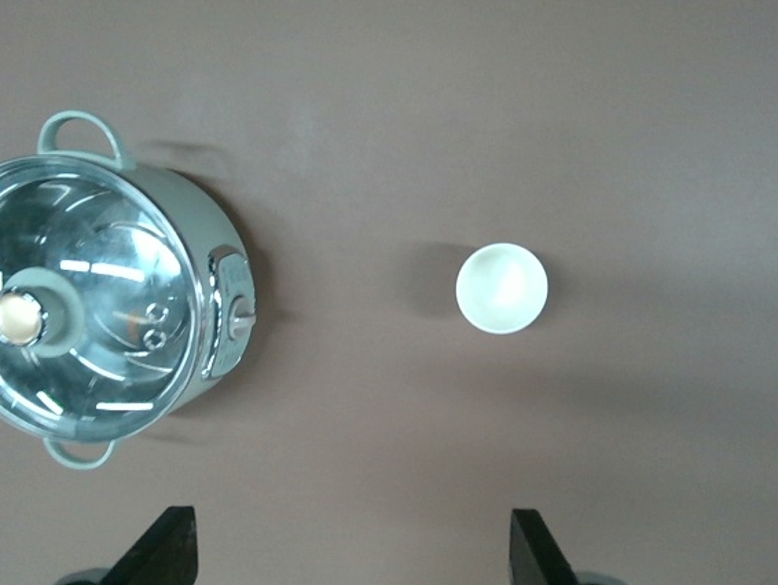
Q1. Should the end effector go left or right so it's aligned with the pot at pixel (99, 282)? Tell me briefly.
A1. Left, as far as I can tell.

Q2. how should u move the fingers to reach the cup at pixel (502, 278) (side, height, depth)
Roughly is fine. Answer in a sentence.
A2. Move 11 centimetres to the right, 9 centimetres up and 32 centimetres forward.

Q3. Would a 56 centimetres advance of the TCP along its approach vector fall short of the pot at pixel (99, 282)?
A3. nope

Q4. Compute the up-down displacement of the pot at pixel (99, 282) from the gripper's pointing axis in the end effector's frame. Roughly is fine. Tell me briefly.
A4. A correction of 8 centimetres up.

